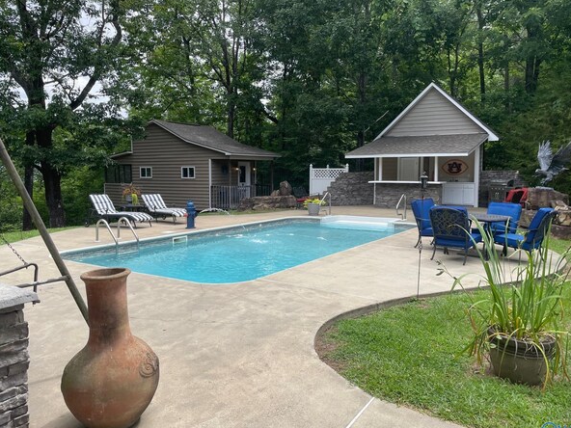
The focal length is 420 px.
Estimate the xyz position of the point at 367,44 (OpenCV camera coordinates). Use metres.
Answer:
(3.93, -8.15, 20.23)

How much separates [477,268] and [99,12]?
16808 mm

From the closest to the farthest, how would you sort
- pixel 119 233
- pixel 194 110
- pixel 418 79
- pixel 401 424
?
1. pixel 401 424
2. pixel 119 233
3. pixel 418 79
4. pixel 194 110

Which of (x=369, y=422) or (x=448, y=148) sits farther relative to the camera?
(x=448, y=148)

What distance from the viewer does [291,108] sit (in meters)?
23.9

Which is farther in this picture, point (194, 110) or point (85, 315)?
point (194, 110)

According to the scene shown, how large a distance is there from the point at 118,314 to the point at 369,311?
297cm

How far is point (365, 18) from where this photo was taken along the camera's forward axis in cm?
2026

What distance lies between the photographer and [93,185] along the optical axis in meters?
26.1

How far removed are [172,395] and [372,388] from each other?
1.37 metres

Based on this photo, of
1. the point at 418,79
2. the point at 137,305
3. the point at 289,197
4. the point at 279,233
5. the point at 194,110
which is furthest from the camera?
the point at 194,110

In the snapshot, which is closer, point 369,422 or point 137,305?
point 369,422

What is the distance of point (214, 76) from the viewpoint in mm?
26145

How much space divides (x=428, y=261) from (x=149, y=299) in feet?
15.3

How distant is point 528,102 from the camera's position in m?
20.4

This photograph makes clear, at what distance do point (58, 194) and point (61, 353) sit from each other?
15502 mm

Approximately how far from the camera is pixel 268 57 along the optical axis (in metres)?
23.6

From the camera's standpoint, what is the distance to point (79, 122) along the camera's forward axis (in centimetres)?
1580

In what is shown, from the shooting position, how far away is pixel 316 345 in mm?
3718

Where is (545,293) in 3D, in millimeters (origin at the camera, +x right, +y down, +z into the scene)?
(1887, 577, 3039)

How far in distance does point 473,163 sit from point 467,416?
1855 centimetres

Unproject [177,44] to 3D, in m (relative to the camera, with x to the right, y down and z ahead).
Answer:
(-6.07, -9.57, 23.95)

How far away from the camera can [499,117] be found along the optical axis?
20.8m
